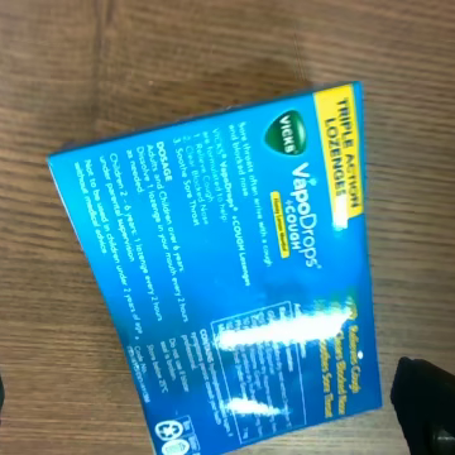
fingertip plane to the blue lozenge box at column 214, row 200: 26 millimeters
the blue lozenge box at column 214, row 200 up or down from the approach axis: up
